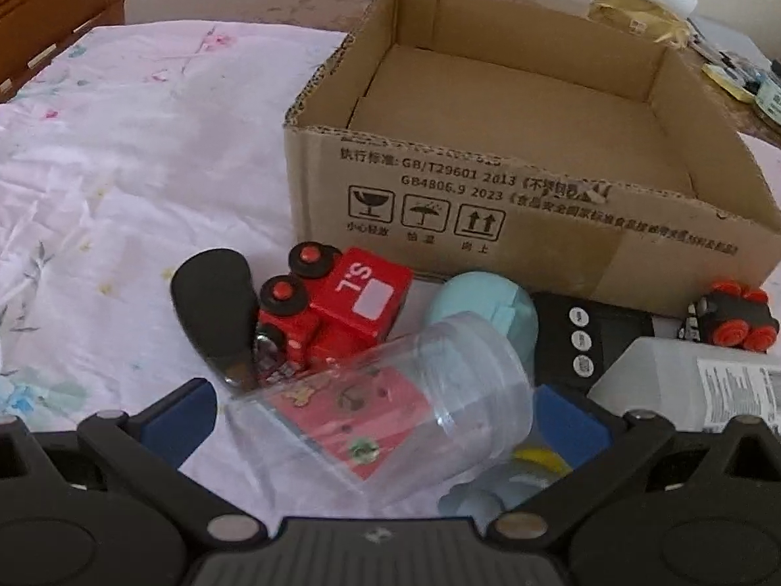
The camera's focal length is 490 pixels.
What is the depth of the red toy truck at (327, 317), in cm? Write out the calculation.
True size ≈ 5.0 cm
Edges: (260, 308), (391, 327)
Apparent size = √((391 - 260)² + (327 - 308)²) = 132 px
Depth = focal length × true size / apparent size = 490 × 5.0 / 132 = 18.6 cm
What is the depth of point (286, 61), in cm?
37.5
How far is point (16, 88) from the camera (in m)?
0.349
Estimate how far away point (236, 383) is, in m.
0.173
